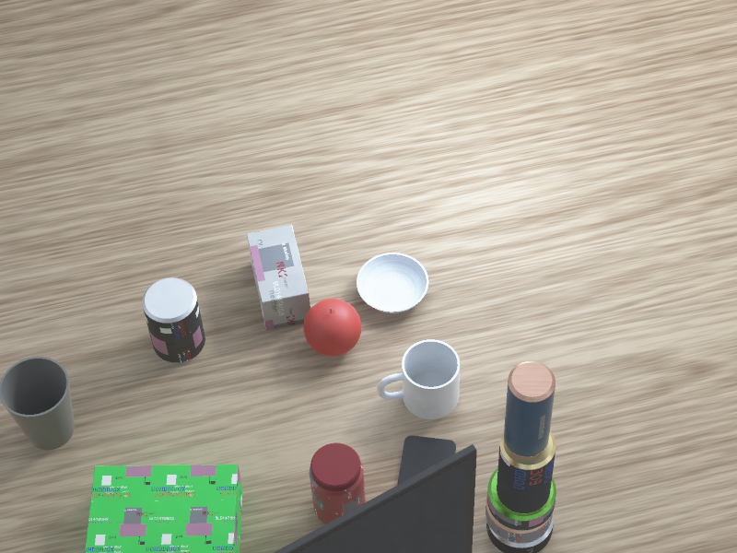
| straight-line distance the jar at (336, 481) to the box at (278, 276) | 36 centimetres |
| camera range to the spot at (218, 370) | 223 centimetres |
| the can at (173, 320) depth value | 215 centimetres |
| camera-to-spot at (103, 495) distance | 205 centimetres |
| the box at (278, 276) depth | 223 centimetres |
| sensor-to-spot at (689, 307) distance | 227 centimetres |
